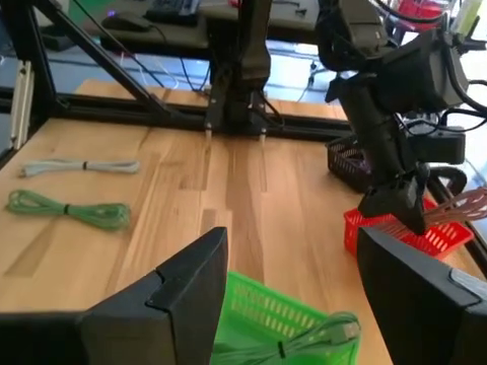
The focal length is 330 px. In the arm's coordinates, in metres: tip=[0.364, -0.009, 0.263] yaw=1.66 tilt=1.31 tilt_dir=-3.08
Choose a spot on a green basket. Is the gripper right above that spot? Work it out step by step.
Green basket: at (265, 317)
Spot straight below the gripper: below the image
Error right in the image ≈ 0.017 m
Error up in the image ≈ 0.124 m
Image right, in the arm's axes = (cos(yaw), sin(yaw)) = (cos(1.66), sin(1.66)) = (-0.089, 0.996)
Image up, in the arm's axes = (-sin(yaw), cos(yaw)) = (-0.996, -0.089)
Move = error right × image right + error up × image up = 0.017 × (-0.089, 0.996) + 0.124 × (-0.996, -0.089) = (-0.125, 0.006) m
Target = tip + move = (0.364, -0.009) + (-0.125, 0.006) = (0.239, -0.003) m
Distance to move = √((-0.125)² + 0.006²) = 0.125 m
Lined up (within 0.02 m)? 0.125 ≥ 0.02, so no
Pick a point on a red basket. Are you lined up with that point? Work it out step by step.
Red basket: at (445, 237)
Spot straight below the gripper: below the image
Error right in the image ≈ 0.268 m
Error up in the image ≈ 0.251 m
Image right, in the arm's axes = (cos(yaw), sin(yaw)) = (cos(1.66), sin(1.66)) = (-0.089, 0.996)
Image up, in the arm's axes = (-sin(yaw), cos(yaw)) = (-0.996, -0.089)
Move = error right × image right + error up × image up = 0.268 × (-0.089, 0.996) + 0.251 × (-0.996, -0.089) = (-0.274, 0.245) m
Target = tip + move = (0.364, -0.009) + (-0.274, 0.245) = (0.090, 0.236) m
Distance to move = √((-0.274)² + 0.245²) = 0.368 m
Lined up (within 0.02 m)? 0.368 ≥ 0.02, so no
